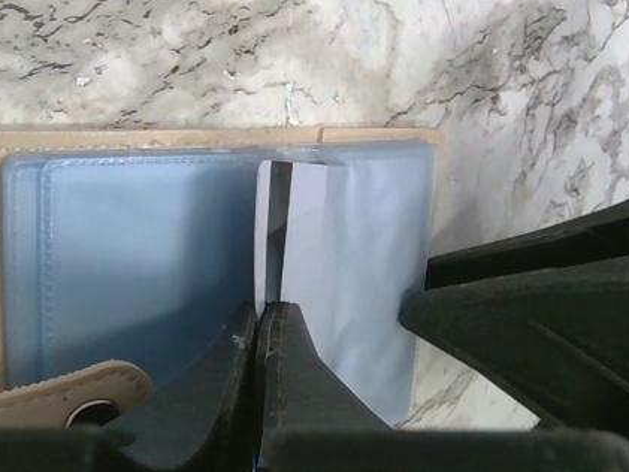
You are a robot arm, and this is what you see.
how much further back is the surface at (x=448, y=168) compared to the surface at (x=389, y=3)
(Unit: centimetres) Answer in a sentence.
The distance from the camera to the surface at (x=448, y=168) exceeds that to the surface at (x=389, y=3) by 4.1 cm.
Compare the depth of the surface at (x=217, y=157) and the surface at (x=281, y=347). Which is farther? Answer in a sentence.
Checking the surface at (x=217, y=157) against the surface at (x=281, y=347), the farther from the camera turns out to be the surface at (x=217, y=157).
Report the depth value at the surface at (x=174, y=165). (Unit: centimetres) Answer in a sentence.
The distance between the lens and the surface at (x=174, y=165) is 14.0 cm.
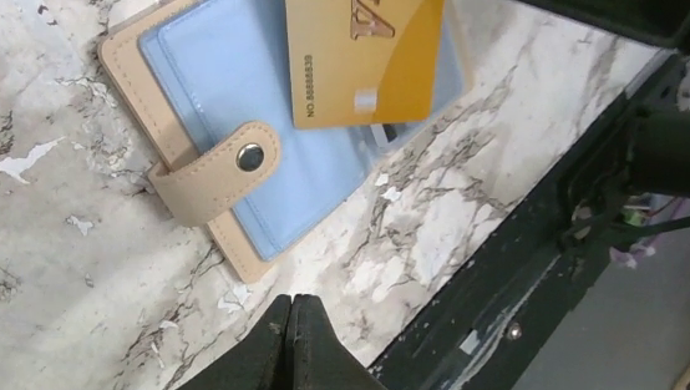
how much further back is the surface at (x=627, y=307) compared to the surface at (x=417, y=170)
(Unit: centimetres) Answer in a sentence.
The distance from the camera to the surface at (x=627, y=307) exceeds that to the surface at (x=417, y=170) by 22.5 cm.
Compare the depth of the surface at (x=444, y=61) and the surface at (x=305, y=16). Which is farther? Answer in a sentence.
Checking the surface at (x=444, y=61) against the surface at (x=305, y=16), the farther from the camera turns out to be the surface at (x=444, y=61).
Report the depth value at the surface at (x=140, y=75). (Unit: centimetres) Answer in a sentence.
The distance between the lens and the surface at (x=140, y=75) is 17.1 cm.
